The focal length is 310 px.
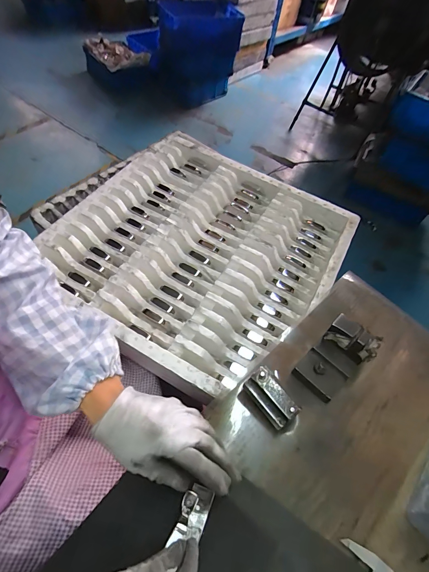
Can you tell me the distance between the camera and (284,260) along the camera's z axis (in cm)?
68.7

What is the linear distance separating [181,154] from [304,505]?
2.614ft

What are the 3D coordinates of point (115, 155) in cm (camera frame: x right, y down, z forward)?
(-68.2, -89.5, 214.2)

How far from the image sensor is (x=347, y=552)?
34.3cm

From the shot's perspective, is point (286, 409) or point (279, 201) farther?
point (279, 201)

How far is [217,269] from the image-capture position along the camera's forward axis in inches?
25.86

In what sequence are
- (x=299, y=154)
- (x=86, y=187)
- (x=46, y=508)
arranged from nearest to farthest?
1. (x=46, y=508)
2. (x=86, y=187)
3. (x=299, y=154)

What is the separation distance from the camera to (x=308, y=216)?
30.91 inches

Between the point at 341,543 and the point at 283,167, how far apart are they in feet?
7.244

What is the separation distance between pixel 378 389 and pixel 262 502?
23.3 centimetres

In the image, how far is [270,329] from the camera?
593 mm

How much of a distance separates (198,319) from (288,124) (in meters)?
2.516

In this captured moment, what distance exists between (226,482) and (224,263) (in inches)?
16.79

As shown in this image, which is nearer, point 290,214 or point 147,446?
point 147,446

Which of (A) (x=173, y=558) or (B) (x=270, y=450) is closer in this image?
(A) (x=173, y=558)

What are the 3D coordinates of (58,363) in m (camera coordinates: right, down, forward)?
(-0.166, 0.083, 0.333)

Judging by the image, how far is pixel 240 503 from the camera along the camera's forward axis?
35.5 cm

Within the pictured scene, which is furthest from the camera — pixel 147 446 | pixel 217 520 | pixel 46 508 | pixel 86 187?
pixel 86 187

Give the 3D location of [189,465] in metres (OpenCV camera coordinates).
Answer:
(-0.025, 0.175, 0.304)

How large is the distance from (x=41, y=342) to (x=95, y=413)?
95 mm

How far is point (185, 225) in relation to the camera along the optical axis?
2.203 feet

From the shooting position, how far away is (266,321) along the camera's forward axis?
0.601m

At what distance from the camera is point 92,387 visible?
1.093 ft
